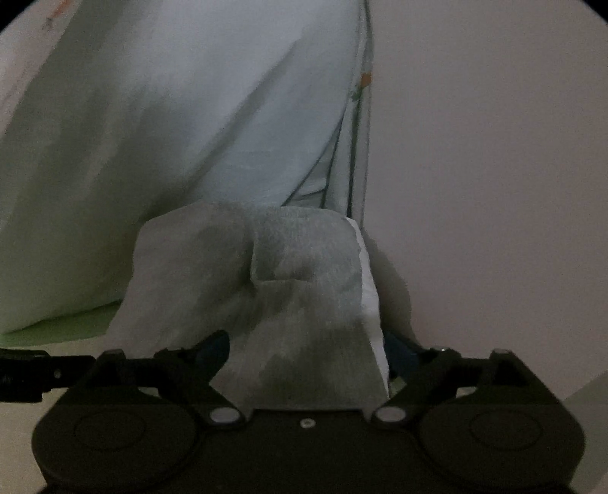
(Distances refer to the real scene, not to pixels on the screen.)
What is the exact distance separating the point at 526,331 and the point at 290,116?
0.300 m

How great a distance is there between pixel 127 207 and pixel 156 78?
0.502 ft

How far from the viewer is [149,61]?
0.192m

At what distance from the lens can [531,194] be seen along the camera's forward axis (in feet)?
0.412

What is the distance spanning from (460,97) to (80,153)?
0.361 metres

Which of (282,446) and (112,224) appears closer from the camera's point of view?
(282,446)

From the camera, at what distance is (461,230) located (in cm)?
19.2

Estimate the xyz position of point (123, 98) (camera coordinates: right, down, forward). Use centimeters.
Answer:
(-18.8, -17.1, 20.3)

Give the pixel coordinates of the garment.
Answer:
(266, 285)

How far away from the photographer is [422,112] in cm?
20.2

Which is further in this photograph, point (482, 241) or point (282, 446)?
point (482, 241)

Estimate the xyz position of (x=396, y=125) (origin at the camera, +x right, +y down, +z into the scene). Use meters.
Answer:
(0.084, -0.137, 0.240)

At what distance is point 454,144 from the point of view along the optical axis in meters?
0.177

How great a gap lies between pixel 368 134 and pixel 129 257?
0.341m

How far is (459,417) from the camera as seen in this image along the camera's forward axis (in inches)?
1.98

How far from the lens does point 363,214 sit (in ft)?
1.088

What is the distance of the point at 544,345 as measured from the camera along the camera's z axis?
12.7 cm

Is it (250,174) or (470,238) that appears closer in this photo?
(470,238)
